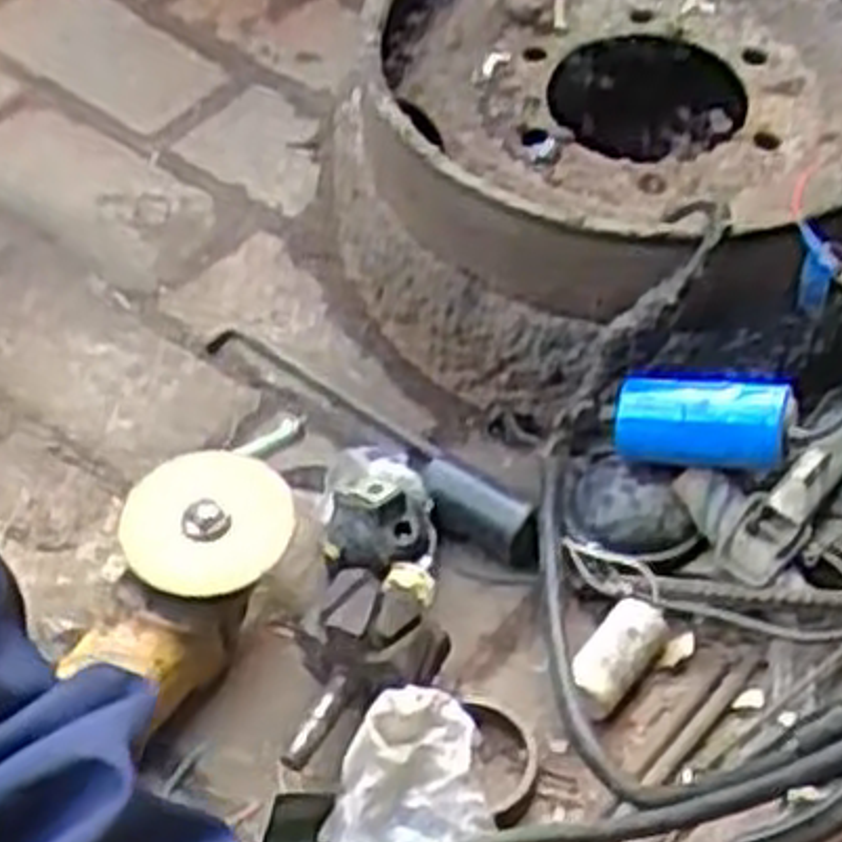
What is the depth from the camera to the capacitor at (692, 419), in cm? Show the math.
Opposite edges: (612, 418), (789, 428)
Actual size across the view ≈ 10.7 cm
Size in the image = sqrt((789 - 612)^2 + (428 - 418)^2) = 177 px
Focal length ≈ 1510 px
Distance from the camera = focal length * actual size / size in the image = 1510 * 10.7 / 177 = 91.3 cm
